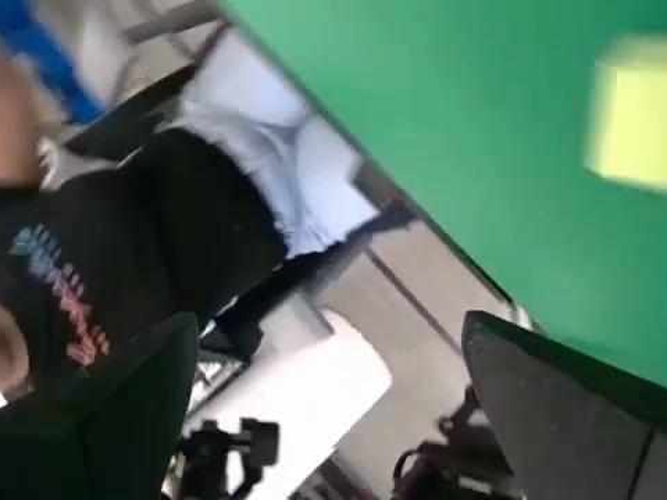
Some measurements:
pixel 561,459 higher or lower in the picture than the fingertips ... lower
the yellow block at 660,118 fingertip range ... 9.0cm
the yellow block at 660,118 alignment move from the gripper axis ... 7.6cm right and 4.9cm up
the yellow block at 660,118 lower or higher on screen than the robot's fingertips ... higher
